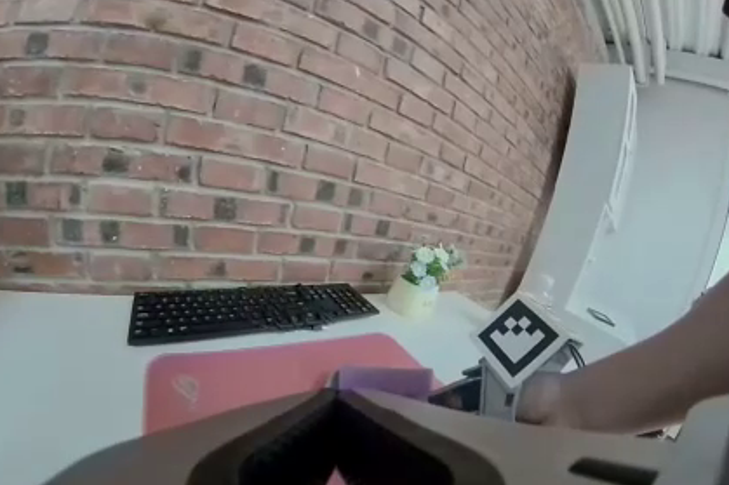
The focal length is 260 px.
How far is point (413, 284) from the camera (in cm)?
58.2
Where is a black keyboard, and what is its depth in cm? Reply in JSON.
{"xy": [166, 317], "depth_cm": 34.9}
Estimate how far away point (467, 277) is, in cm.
96.9
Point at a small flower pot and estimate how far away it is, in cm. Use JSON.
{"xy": [413, 301], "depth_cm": 58.8}
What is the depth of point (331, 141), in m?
0.491
